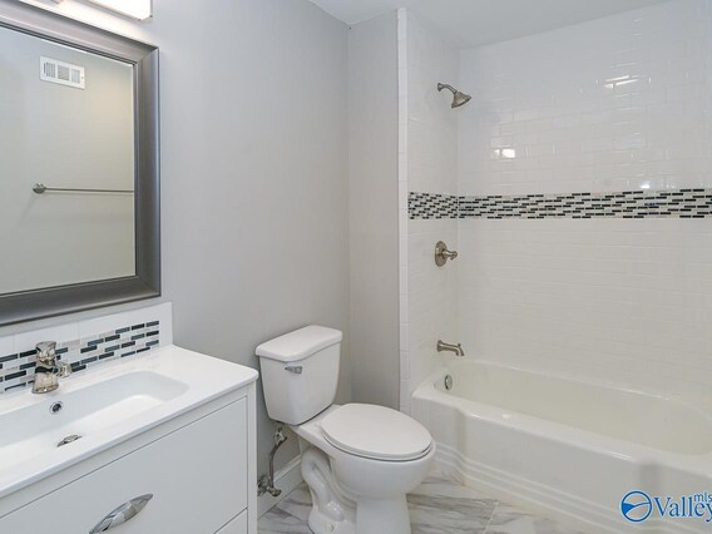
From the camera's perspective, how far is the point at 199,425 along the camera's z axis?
114 centimetres

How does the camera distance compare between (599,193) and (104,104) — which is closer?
(104,104)

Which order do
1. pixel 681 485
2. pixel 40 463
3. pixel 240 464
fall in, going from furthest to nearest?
1. pixel 681 485
2. pixel 240 464
3. pixel 40 463

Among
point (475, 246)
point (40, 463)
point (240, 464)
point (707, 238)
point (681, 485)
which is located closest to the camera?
point (40, 463)

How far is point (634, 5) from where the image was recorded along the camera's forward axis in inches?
89.6

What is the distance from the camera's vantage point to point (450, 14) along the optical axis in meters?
2.33

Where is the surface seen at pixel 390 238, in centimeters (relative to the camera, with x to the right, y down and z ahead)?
(18, -15, 235)

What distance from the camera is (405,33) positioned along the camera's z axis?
2245 millimetres

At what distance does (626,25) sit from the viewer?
7.70ft

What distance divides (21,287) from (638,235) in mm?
2723

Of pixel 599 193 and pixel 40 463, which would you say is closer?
pixel 40 463

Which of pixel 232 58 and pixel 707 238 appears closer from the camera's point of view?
pixel 232 58

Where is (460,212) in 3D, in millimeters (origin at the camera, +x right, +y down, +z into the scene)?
(687, -359, 2909)

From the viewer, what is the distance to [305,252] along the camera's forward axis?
2178 millimetres

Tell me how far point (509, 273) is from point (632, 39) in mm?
1396

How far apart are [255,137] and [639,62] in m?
2.03

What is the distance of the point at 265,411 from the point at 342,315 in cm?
71

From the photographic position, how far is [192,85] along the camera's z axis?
161 cm

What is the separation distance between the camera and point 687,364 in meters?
2.31

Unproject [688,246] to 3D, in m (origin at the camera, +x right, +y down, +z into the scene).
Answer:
(1.68, -0.10, 2.28)

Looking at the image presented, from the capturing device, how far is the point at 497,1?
2.20m

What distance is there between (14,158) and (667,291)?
285 centimetres

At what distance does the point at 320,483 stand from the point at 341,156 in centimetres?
165
